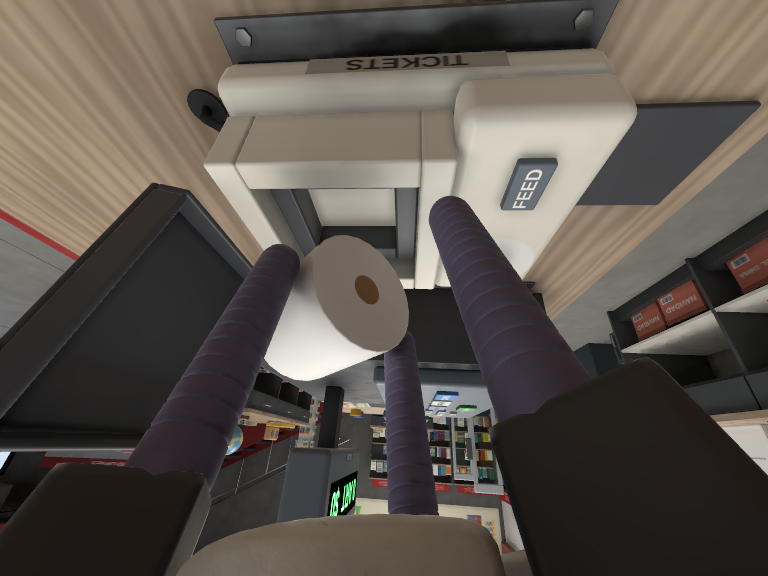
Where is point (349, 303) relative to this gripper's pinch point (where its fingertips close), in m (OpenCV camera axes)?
(-0.011, 0.014, -0.016)

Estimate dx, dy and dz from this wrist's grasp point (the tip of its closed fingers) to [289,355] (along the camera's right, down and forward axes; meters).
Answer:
(-0.040, 0.039, -0.005)

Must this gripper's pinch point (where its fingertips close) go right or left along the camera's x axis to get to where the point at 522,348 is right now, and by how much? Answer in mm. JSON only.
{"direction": "right", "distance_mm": 28}

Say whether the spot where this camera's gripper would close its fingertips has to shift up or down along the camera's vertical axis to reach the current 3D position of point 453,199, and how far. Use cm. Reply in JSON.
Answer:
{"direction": "up", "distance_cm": 2.5}

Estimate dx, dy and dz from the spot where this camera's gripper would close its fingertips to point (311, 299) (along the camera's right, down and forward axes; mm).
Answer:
(-25, 12, -25)

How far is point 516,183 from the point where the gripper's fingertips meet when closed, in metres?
0.093

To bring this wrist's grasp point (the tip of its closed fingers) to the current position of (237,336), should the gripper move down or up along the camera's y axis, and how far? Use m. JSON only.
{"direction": "down", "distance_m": 0.021}

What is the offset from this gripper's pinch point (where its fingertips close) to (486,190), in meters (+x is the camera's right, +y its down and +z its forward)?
(0.065, -0.050, 0.033)

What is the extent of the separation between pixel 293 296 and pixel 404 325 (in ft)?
0.183

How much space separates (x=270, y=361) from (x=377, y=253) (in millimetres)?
77

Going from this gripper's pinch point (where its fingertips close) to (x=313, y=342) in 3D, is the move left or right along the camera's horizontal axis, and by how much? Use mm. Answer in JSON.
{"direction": "left", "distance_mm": 26}

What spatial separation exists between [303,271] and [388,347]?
0.050m

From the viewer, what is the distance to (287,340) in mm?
131

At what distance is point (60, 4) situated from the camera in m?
0.167

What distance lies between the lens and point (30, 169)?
0.276 m

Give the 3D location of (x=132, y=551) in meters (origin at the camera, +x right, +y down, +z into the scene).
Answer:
(-0.039, 0.040, 0.045)

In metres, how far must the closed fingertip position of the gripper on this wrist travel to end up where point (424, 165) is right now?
0.061

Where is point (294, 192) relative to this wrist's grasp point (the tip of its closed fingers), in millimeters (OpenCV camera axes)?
(-57, -57, 57)

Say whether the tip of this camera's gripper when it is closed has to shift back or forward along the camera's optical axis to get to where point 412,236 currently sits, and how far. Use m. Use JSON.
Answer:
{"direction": "forward", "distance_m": 0.088}

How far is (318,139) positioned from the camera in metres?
0.160
